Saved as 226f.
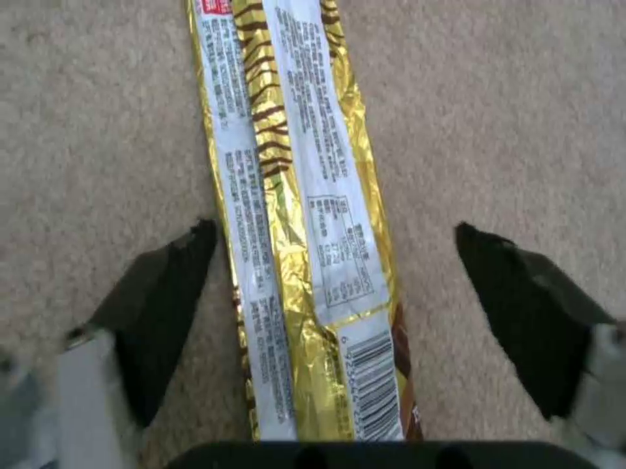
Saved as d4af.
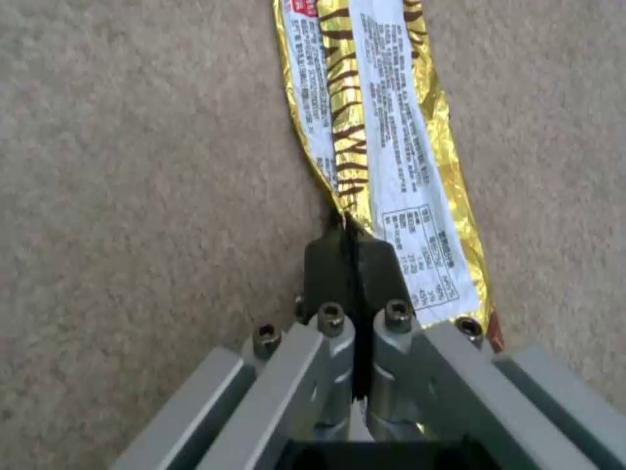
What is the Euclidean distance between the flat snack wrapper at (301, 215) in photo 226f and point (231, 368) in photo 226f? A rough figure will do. about 0.05 meters
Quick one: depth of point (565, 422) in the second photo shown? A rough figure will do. about 0.06 meters
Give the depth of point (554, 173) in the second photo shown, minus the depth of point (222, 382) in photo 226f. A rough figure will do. 0.07 meters
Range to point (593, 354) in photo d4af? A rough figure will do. about 0.17 meters
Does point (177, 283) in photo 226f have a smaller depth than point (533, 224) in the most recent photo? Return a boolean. true
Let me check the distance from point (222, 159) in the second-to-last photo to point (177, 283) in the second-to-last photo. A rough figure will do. about 0.04 meters
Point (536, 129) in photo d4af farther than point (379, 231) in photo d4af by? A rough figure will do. about 0.03 meters
